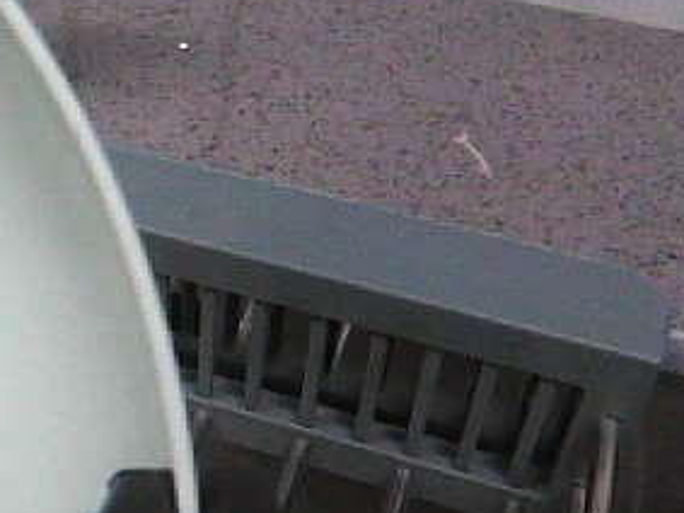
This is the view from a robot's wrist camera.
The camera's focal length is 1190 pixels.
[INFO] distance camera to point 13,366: 13 cm.
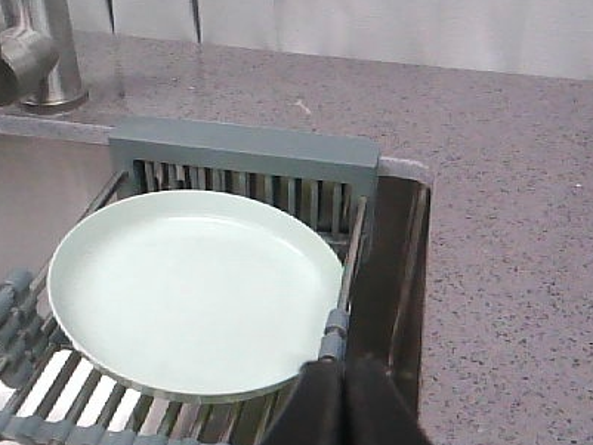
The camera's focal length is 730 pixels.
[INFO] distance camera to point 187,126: 54 cm.
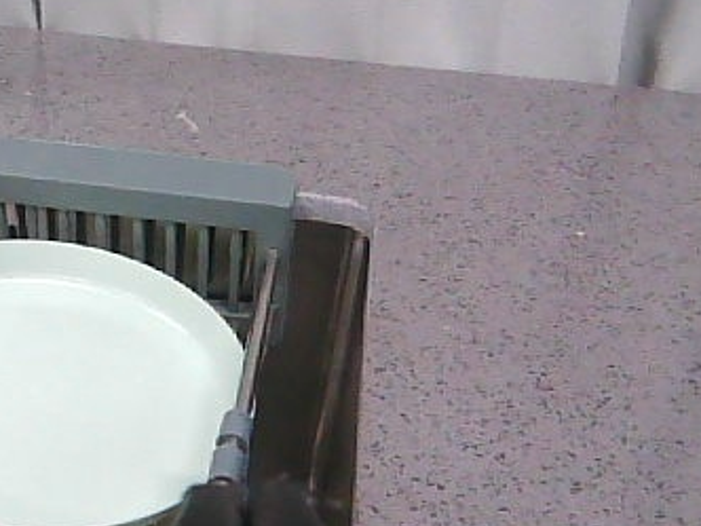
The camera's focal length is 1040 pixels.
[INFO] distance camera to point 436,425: 38 cm.
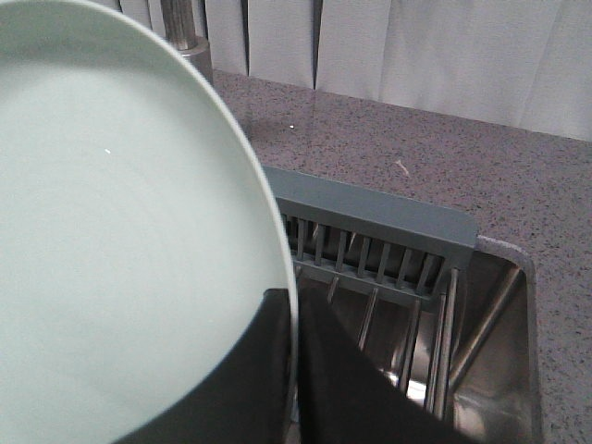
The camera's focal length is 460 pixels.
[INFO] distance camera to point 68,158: 16 cm.
